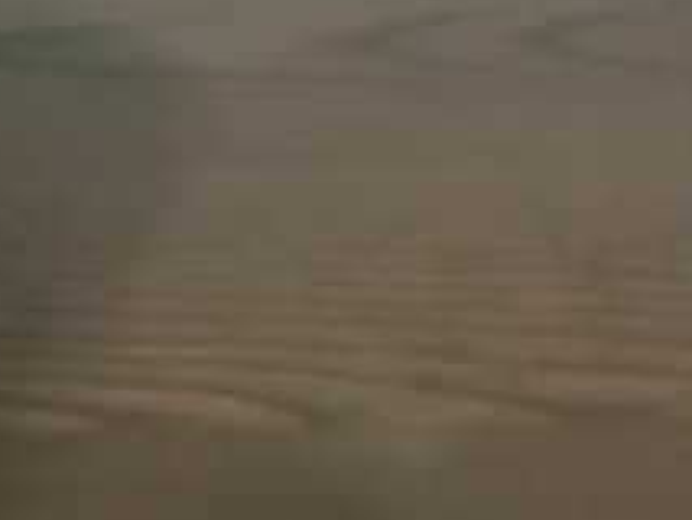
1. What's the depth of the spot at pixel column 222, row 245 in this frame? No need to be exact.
The spot at pixel column 222, row 245 sits about 15 in away.
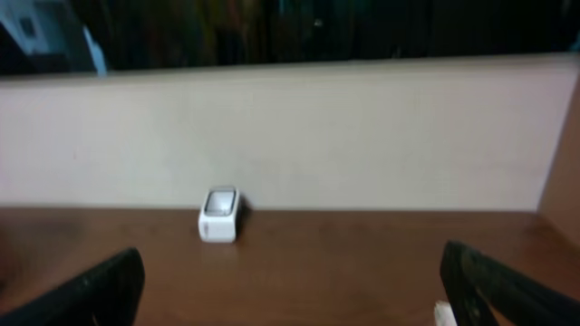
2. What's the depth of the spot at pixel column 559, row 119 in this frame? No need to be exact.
The spot at pixel column 559, row 119 sits about 25 in away.
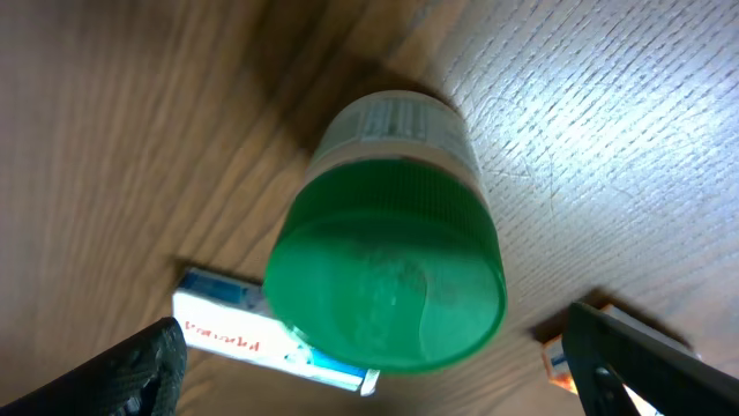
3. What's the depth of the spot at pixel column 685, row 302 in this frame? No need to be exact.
The spot at pixel column 685, row 302 sits about 8 in away.
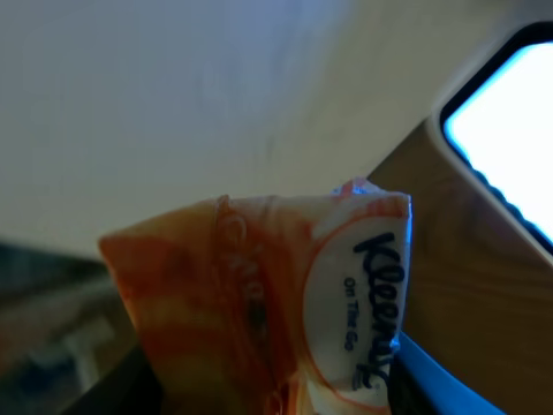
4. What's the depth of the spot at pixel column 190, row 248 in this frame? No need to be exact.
The spot at pixel column 190, row 248 sits about 3 in away.
